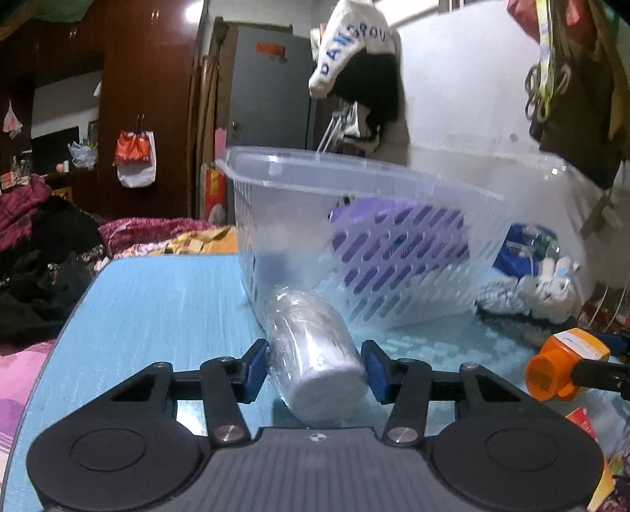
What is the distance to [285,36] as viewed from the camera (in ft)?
6.341

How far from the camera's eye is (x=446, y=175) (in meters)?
1.015

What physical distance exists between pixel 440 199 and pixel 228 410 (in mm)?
170

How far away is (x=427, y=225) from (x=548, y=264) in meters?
0.153

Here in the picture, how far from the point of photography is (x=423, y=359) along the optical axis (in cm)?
21.4

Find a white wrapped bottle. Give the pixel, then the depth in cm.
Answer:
(315,355), 12.6 cm

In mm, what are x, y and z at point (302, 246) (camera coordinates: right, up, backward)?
(-7, 20, -172)

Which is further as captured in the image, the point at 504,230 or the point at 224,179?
the point at 224,179

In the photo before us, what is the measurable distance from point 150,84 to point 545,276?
2.478 metres

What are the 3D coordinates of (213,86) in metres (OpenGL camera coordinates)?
(-0.891, 1.708, -2.052)

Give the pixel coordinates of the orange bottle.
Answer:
(559, 366)

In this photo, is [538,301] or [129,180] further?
[129,180]

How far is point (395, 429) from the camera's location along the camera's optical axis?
0.066m

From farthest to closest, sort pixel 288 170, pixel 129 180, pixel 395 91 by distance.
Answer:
pixel 129 180, pixel 395 91, pixel 288 170

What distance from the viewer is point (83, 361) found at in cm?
15.3

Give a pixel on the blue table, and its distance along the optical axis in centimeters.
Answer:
(158,299), 23.7 centimeters

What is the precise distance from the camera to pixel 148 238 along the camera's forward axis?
1.003 meters

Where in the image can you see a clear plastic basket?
(354, 221)

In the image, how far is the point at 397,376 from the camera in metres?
0.104

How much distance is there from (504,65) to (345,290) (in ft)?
3.436

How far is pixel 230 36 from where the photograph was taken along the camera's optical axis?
6.125ft
